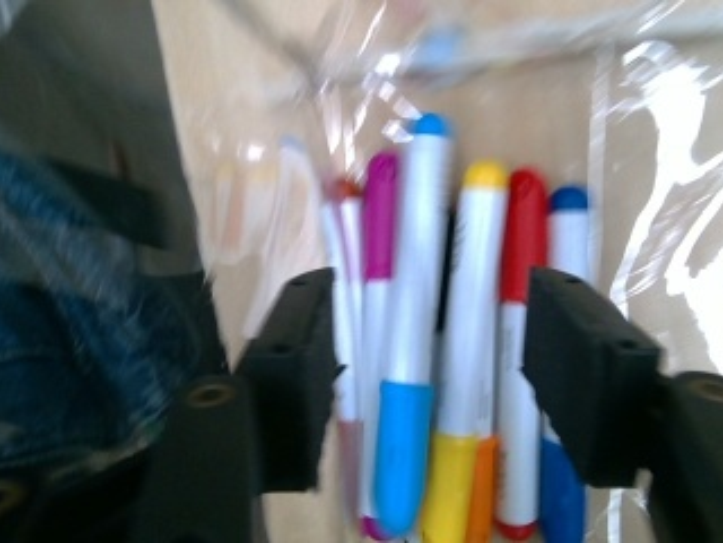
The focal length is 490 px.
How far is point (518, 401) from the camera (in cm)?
17.2
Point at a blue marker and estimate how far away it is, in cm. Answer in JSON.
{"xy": [563, 501], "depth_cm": 17.2}
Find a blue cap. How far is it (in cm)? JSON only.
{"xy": [407, 399], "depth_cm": 16.3}
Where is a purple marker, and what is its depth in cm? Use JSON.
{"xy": [382, 164], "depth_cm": 17.2}
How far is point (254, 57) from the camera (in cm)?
19.1
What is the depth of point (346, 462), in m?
0.187
